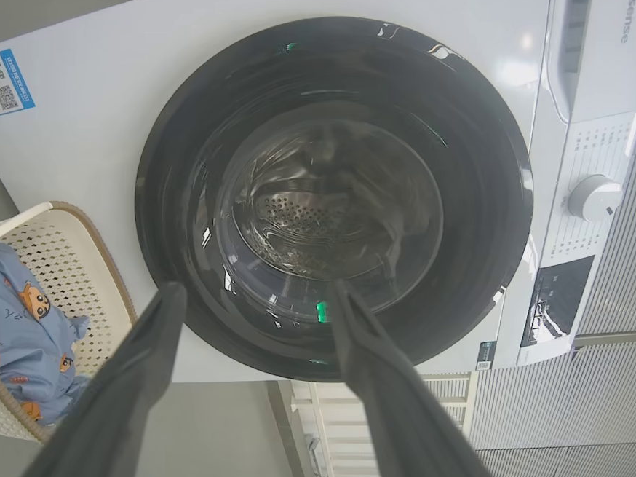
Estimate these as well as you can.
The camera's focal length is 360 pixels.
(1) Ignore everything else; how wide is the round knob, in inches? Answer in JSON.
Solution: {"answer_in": 2.1}
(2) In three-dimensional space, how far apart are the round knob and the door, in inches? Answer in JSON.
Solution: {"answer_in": 19.3}
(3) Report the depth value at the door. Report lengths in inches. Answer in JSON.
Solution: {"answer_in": 16.1}
